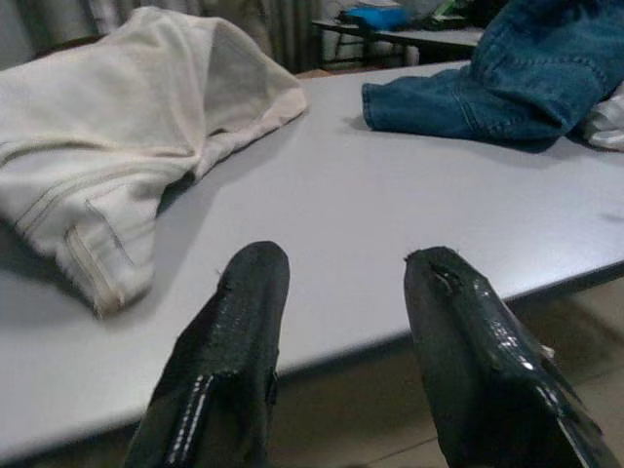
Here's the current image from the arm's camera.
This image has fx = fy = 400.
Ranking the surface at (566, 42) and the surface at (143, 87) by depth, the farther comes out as the surface at (566, 42).
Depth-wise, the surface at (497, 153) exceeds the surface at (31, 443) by 0.252 meters.
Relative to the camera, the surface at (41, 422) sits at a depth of 0.169 meters.
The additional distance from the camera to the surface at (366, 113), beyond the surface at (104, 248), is 0.268 meters.
